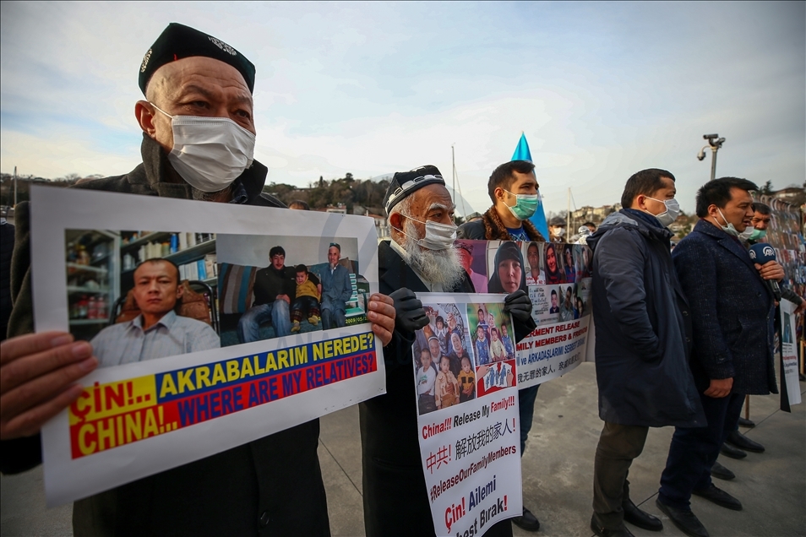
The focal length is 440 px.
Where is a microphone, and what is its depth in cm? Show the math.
Location: (762, 258)
Opposite edges: (758, 243), (779, 301)
Size in pixels = sqrt((779 - 758)**2 + (301 - 243)**2) = 62 px
Actual size ~ 20.7 cm
Depth = focal length * actual size / size in pixels = 440 * 20.7 / 62 = 146.9 cm
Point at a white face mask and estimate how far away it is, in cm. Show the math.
Location: (209, 150)
Opposite edges: (151, 105), (250, 165)
Size in pixels = sqrt((250 - 151)**2 + (165 - 105)**2) = 116 px
Actual size ~ 18.9 cm
Depth = focal length * actual size / size in pixels = 440 * 18.9 / 116 = 71.7 cm
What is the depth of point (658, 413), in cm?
120.9
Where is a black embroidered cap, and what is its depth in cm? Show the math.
Location: (188, 48)
Opposite edges: (149, 50), (253, 64)
Size in pixels = sqrt((253 - 149)**2 + (64 - 50)**2) = 105 px
Actual size ~ 17.4 cm
Depth = focal length * actual size / size in pixels = 440 * 17.4 / 105 = 72.9 cm
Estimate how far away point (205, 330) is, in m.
0.57
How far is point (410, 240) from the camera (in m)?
1.02
